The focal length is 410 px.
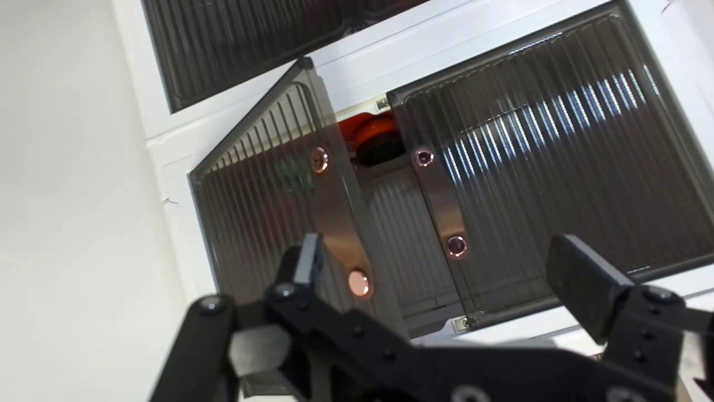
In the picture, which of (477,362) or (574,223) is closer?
(477,362)

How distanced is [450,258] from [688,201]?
17.5 centimetres

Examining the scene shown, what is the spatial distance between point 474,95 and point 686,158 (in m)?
0.159

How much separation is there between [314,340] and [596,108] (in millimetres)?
311

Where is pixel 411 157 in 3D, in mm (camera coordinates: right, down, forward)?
(44, -37, 339)

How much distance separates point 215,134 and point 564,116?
30.2 centimetres

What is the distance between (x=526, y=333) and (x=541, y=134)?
0.154 meters

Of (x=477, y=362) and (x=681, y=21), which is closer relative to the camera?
(x=477, y=362)

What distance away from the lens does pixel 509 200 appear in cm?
32.3

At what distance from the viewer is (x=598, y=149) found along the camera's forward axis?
0.313m

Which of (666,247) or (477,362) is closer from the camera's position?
(477,362)

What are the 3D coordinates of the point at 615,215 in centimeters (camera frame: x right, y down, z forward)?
(19.3, 1.0, 30.8)

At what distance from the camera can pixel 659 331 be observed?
9.3 cm

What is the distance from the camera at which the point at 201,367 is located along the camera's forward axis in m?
0.087

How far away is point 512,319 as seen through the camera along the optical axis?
12.36 inches

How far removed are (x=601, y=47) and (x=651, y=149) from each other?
0.285 ft

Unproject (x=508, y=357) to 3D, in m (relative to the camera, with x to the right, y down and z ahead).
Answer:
(0.034, 0.035, 0.094)

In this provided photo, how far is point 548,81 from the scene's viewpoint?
323 millimetres

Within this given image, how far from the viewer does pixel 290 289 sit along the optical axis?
0.377 feet

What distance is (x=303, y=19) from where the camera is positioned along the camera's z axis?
0.379 m

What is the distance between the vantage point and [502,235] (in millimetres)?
322
